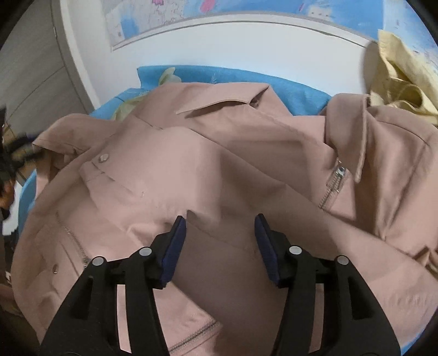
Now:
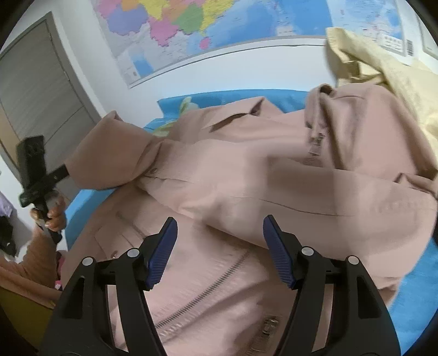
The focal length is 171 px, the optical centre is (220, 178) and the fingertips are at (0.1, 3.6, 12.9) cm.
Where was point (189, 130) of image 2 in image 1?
[160, 109]
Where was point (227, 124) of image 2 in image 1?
[213, 112]
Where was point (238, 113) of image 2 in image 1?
[232, 100]
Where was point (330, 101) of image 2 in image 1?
[375, 124]
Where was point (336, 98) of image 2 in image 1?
[380, 120]
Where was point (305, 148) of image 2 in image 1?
[322, 176]
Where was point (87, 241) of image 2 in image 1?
[28, 245]
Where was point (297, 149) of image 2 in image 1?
[310, 174]
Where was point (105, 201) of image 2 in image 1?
[43, 193]
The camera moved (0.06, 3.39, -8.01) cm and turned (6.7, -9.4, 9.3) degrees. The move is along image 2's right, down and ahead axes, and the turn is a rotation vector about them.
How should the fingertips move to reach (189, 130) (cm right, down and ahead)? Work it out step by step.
Match in image 1: (160, 109)
Lens distortion: too large to triangulate
Estimated depth ~ 29.5 cm
Right of the camera ~ -5.4 cm
Down from the camera ~ -8.6 cm
Offset = (right, down, depth) - fingertips = (-5.4, -8.6, 29.5) - (0.1, 3.6, 12.9) = (-5.5, -12.2, 16.6) cm
Between the fingers? no
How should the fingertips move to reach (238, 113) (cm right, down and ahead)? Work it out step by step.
Match in image 1: (232, 100)
Lens distortion: too large to triangulate
Estimated depth ~ 25.5 cm
Right of the camera ~ 2.9 cm
Down from the camera ~ -10.2 cm
Offset = (right, down, depth) - fingertips = (2.9, -10.2, 25.5) - (0.1, 3.6, 12.9) = (2.8, -13.8, 12.6) cm
Between the fingers? no
